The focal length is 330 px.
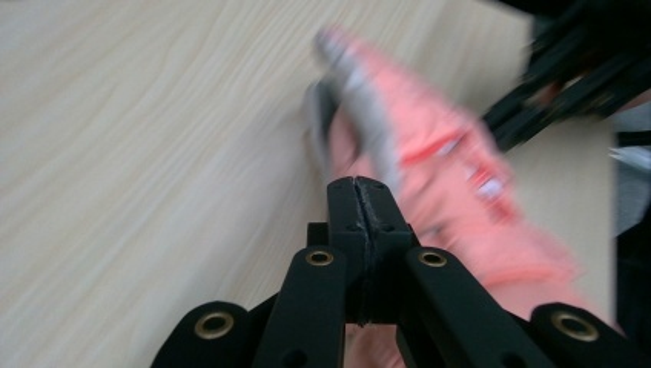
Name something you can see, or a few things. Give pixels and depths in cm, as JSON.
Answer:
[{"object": "blurred glove", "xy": [430, 146], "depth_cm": 18.0}]

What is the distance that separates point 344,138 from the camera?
193 millimetres

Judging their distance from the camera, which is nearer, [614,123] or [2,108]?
[2,108]

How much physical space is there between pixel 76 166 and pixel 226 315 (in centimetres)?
20.7

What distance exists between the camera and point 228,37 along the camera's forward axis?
285 mm

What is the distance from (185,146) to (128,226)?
0.06 metres

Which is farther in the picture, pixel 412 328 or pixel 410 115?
pixel 410 115

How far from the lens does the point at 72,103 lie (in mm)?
230

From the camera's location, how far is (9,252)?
7.13 inches

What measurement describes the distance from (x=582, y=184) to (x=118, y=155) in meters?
0.35

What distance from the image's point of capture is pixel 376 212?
0.09 m

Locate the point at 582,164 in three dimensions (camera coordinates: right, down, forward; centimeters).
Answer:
(21.4, -1.6, 27.5)

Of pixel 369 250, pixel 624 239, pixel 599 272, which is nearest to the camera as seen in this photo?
pixel 369 250

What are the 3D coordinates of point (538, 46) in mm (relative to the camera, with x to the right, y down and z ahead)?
(146, -95, 228)

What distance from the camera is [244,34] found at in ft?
0.96

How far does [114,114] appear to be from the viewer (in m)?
0.23

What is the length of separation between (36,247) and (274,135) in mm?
154

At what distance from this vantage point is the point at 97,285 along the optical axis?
0.587ft
